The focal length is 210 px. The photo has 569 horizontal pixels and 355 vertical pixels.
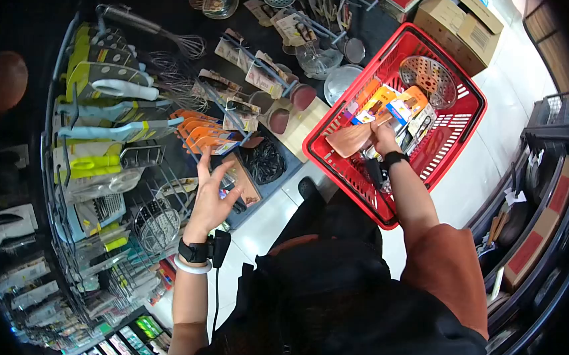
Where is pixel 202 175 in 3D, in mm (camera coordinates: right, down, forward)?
(-146, -3, 346)

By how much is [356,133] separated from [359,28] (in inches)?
15.30

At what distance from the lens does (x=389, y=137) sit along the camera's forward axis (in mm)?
441

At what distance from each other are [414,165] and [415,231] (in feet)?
1.321

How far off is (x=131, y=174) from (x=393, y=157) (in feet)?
2.084

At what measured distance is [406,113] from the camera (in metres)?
0.493

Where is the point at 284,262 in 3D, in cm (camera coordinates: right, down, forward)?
(0.0, 13.3, 30.3)

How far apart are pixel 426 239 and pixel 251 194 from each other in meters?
1.012

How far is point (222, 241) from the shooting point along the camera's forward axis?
13.50 inches

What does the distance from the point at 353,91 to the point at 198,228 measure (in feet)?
1.447

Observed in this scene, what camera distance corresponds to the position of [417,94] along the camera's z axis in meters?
0.513

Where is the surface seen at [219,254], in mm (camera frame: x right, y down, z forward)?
(-117, 141, 342)

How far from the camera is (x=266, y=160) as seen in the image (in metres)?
1.046

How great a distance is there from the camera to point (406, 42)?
402 millimetres

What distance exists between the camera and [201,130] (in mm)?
489

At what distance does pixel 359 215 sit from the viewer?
18.18 inches

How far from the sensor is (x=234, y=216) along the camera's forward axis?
4.032 ft
